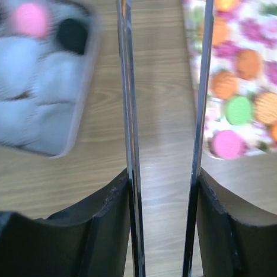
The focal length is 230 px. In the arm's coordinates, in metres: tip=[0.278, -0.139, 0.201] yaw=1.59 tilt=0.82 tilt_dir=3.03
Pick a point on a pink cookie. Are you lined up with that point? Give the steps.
Pink cookie: at (29, 18)
Going straight down, the gripper lands at: (147, 147)
Offset right in the image ≈ -0.142 m
Offset up in the image ≈ 0.163 m
Image right, in the arm's axes = (cos(yaw), sin(yaw)) = (cos(1.59), sin(1.59)) = (-0.019, 1.000)
Image up, in the arm's axes = (-sin(yaw), cos(yaw)) = (-1.000, -0.019)
Move = offset right × image right + offset up × image up = -0.142 × (-0.019, 1.000) + 0.163 × (-1.000, -0.019) = (-0.160, -0.145) m
Goal = tip + move = (0.278, -0.139) + (-0.160, -0.145) = (0.118, -0.284) m
Length of the move = √((-0.160)² + (-0.145)²) = 0.216 m
Lined up (within 0.02 m)? 0.216 ≥ 0.02, so no
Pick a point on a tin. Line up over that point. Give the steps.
Tin: at (84, 89)
Going straight down, the gripper lands at: (147, 147)
Offset right in the image ≈ -0.084 m
Offset up in the image ≈ 0.082 m
Image right, in the arm's axes = (cos(yaw), sin(yaw)) = (cos(1.59), sin(1.59)) = (-0.019, 1.000)
Image up, in the arm's axes = (-sin(yaw), cos(yaw)) = (-1.000, -0.019)
Move = offset right × image right + offset up × image up = -0.084 × (-0.019, 1.000) + 0.082 × (-1.000, -0.019) = (-0.080, -0.086) m
Goal = tip + move = (0.278, -0.139) + (-0.080, -0.086) = (0.198, -0.225) m
Length of the move = √((-0.080)² + (-0.086)²) = 0.117 m
Lined up already (within 0.02 m)? 0.117 ≥ 0.02, so no
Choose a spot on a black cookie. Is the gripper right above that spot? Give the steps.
Black cookie: at (72, 34)
Going straight down, the gripper lands at: (147, 147)
Offset right in the image ≈ -0.093 m
Offset up in the image ≈ 0.147 m
Image right, in the arm's axes = (cos(yaw), sin(yaw)) = (cos(1.59), sin(1.59)) = (-0.019, 1.000)
Image up, in the arm's axes = (-sin(yaw), cos(yaw)) = (-1.000, -0.019)
Move = offset right × image right + offset up × image up = -0.093 × (-0.019, 1.000) + 0.147 × (-1.000, -0.019) = (-0.145, -0.096) m
Goal = tip + move = (0.278, -0.139) + (-0.145, -0.096) = (0.133, -0.235) m
Length of the move = √((-0.145)² + (-0.096)²) = 0.174 m
Lined up (within 0.02 m)? 0.174 ≥ 0.02, so no
